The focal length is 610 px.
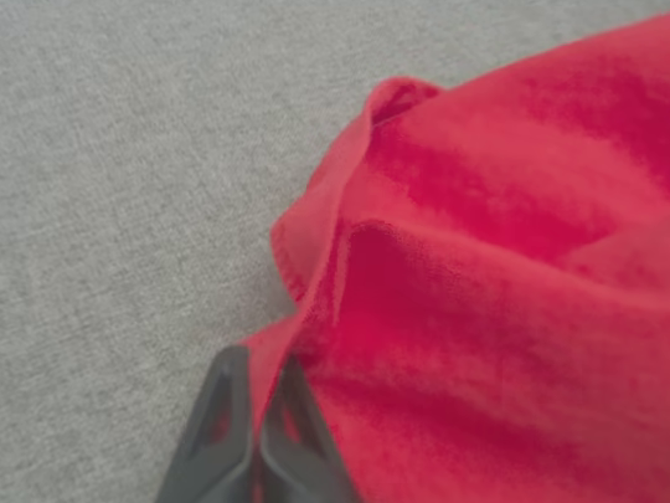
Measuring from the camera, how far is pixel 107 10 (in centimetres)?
19.7

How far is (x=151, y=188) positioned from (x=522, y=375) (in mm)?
93

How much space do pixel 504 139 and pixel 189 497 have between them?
104 mm

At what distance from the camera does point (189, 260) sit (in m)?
0.131

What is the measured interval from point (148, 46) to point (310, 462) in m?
0.149

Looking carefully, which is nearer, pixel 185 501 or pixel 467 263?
pixel 185 501

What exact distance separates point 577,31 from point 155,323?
176 mm

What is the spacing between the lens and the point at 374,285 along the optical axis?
10.6 cm

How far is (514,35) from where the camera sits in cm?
21.3

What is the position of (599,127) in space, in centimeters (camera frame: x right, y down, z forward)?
(5.6, -2.6, 14.1)

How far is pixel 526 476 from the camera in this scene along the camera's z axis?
0.101 m

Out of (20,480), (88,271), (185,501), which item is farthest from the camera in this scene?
(88,271)

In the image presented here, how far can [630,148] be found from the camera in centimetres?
14.0

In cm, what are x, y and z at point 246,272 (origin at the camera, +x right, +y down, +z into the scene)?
(-1.9, 0.5, 13.1)

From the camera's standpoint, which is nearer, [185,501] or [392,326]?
[185,501]

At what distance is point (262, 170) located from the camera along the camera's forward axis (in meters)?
0.153

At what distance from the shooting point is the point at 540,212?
131 millimetres

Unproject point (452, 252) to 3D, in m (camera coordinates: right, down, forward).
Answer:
(0.019, 0.000, 0.102)

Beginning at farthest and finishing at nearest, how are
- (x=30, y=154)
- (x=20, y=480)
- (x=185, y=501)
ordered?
(x=30, y=154) > (x=20, y=480) > (x=185, y=501)

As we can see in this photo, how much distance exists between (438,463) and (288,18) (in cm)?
15.5

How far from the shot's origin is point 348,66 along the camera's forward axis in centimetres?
18.9

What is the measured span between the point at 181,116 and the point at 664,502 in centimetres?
13.6

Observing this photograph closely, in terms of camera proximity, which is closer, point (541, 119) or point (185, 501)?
point (185, 501)
